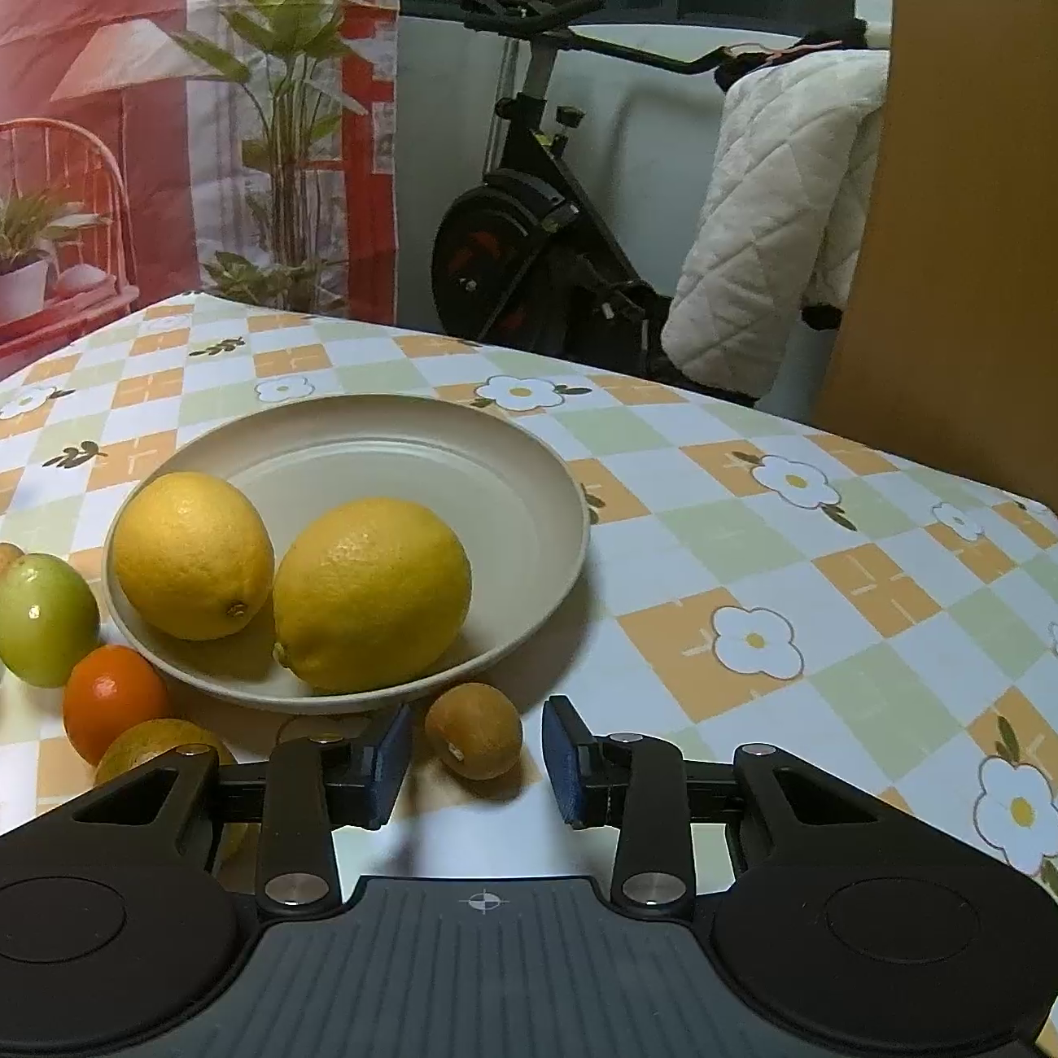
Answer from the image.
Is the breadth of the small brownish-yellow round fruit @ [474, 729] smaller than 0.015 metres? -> No
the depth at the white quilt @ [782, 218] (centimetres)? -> ~54.1 centimetres
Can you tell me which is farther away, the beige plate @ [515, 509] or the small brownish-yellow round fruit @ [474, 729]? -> The beige plate
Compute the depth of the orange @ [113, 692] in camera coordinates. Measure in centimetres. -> ~15.5 centimetres
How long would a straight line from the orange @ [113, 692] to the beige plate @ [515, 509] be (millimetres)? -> ~178 millimetres
